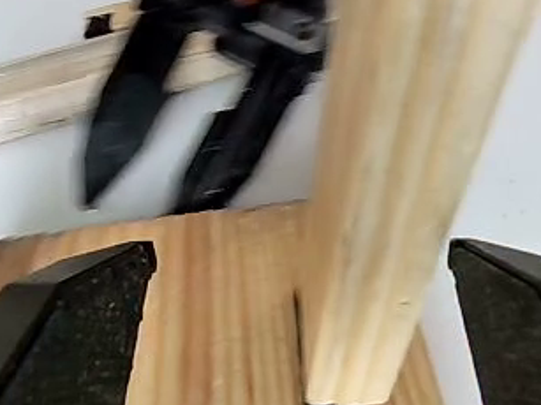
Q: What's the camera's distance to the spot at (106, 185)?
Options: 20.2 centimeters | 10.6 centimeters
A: 20.2 centimeters
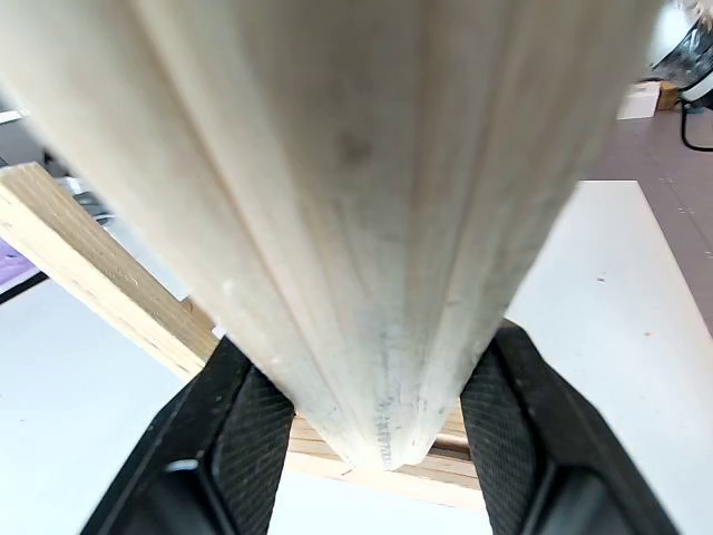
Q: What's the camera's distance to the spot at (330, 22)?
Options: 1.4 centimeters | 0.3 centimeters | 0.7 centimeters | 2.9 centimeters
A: 2.9 centimeters
